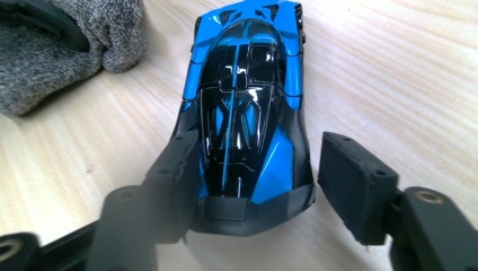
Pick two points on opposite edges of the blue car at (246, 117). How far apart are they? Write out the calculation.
Physical size ≈ 5.0 cm
Endpoints: (177, 122), (301, 114)
Apparent size = √((301 − 177)² + (122 − 114)²) = 124 px
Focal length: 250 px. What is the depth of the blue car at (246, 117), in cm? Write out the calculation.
Distance from the camera = focal length × physical size / apparent size = 250 × 5.0 / 124 = 10.1 cm
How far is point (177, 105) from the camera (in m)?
0.160
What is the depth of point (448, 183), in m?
0.109
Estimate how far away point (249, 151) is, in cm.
8.8
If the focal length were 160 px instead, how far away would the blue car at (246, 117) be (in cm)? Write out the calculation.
Distance from the camera = focal length × physical size / apparent size = 160 × 5.0 / 124 = 6.5 cm
